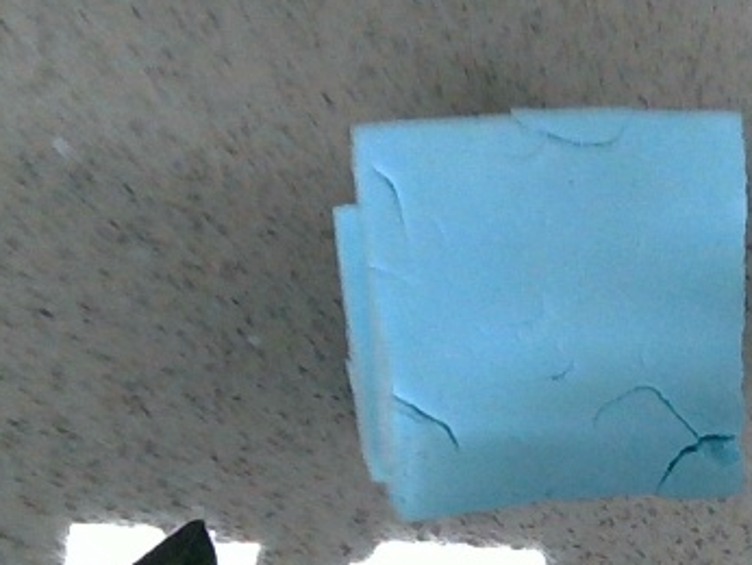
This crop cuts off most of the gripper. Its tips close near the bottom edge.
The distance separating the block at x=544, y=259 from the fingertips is 5 centimeters.
